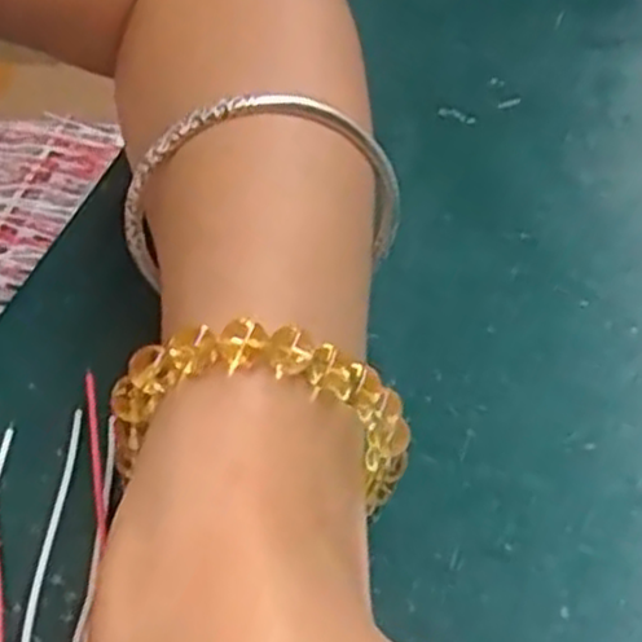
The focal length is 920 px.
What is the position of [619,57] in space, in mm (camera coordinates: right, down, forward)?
(103, -90, 316)

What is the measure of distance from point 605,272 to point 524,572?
95mm

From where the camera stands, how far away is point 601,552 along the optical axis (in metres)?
0.193

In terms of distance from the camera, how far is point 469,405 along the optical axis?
222 mm

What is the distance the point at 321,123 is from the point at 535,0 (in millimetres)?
183

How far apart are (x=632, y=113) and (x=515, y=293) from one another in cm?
9.3

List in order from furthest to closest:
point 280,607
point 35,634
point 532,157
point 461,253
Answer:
point 532,157 → point 461,253 → point 35,634 → point 280,607

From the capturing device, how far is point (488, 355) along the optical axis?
0.763ft

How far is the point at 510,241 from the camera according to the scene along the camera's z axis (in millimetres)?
263

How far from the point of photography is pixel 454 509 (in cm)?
20.2

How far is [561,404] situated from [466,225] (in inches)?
2.76

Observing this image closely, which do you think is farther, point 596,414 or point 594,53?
point 594,53

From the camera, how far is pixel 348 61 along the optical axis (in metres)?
0.254

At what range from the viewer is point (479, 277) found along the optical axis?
25.3 centimetres

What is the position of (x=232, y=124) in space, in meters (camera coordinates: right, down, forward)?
(-0.018, -0.041, 0.198)

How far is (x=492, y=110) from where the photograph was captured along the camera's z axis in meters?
0.306

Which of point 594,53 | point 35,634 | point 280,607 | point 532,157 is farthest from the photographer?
point 594,53

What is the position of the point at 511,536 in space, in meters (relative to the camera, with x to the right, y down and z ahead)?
(0.042, 0.047, 0.197)

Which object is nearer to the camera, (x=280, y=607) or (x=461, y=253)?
(x=280, y=607)

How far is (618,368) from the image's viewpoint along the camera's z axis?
0.225m

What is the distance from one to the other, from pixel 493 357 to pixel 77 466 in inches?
4.10

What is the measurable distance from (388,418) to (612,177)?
0.149 m

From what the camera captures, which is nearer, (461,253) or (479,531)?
(479,531)
